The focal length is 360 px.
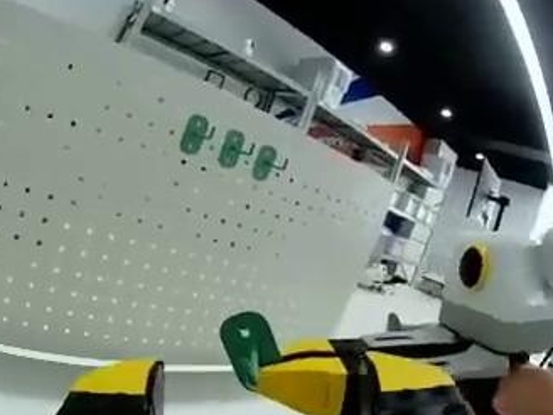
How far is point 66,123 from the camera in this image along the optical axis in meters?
0.30

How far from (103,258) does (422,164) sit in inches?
205.14

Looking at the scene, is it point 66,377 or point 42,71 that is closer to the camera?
point 42,71

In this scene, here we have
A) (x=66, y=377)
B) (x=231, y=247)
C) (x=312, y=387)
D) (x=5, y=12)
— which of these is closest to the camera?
(x=312, y=387)

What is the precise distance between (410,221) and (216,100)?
4.53 metres

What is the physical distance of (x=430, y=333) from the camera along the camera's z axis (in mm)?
201

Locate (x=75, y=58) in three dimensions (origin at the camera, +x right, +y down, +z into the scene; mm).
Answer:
(-192, -143, 280)

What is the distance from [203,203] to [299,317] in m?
0.28

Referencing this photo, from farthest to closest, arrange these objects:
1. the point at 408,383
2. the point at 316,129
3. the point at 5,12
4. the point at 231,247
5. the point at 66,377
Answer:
the point at 316,129 > the point at 231,247 > the point at 66,377 > the point at 5,12 > the point at 408,383

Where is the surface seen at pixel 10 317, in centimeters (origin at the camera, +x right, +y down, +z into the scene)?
(-29.4, 12.8, 30.3)

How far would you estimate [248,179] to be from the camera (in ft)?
1.44

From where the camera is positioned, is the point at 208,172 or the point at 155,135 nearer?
the point at 155,135

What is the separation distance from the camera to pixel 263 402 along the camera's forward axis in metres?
0.46

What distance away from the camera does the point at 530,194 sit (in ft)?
15.55

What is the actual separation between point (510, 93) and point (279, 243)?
4063 millimetres

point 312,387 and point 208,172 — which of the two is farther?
point 208,172

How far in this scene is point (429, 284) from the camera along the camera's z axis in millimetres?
2072

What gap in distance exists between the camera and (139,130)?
34.2 centimetres

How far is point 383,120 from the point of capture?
4412 mm

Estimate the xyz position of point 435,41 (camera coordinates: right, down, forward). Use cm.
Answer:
(159.0, -160.3, 297.7)

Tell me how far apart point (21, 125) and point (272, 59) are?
321.4cm

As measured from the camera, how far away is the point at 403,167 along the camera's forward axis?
13.715 ft

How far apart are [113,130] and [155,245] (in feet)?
0.46
